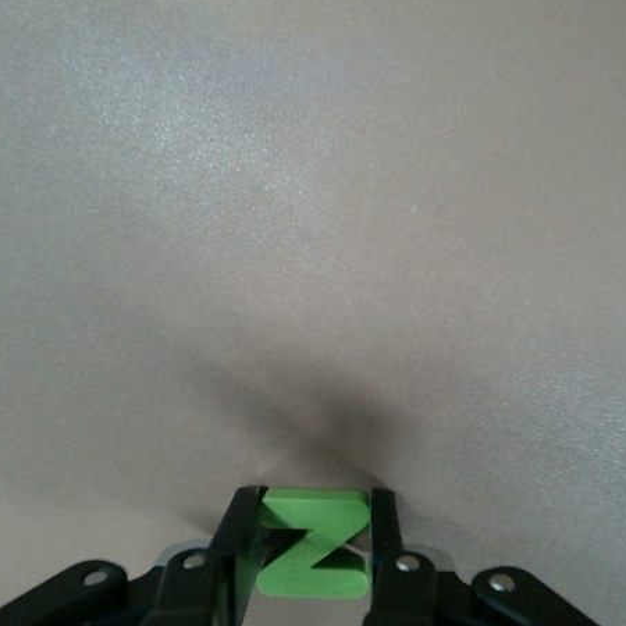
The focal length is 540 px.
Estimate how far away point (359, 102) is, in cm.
14.6
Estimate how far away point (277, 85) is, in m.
0.146
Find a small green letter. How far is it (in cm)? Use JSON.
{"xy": [310, 571], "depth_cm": 15.1}
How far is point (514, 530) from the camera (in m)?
0.159
